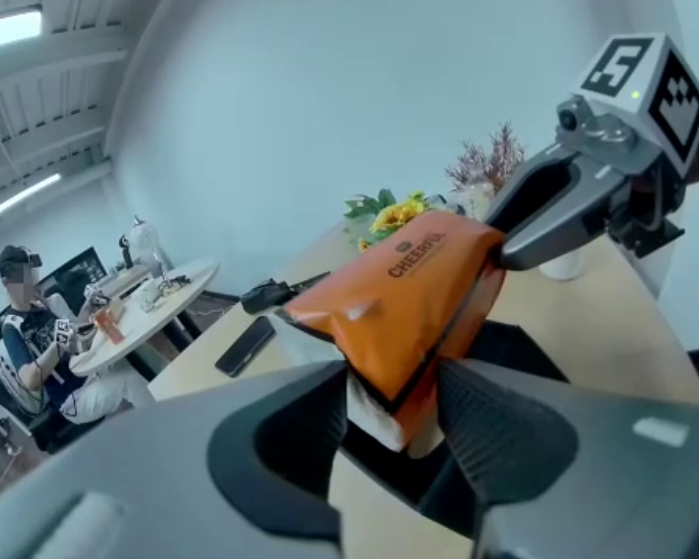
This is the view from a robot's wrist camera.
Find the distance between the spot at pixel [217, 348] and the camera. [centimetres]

56.8 cm

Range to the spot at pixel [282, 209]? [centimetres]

144.5 cm

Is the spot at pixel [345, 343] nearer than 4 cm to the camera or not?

nope

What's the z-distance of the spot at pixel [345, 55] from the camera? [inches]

28.9 in

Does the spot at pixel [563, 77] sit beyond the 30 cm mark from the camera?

yep

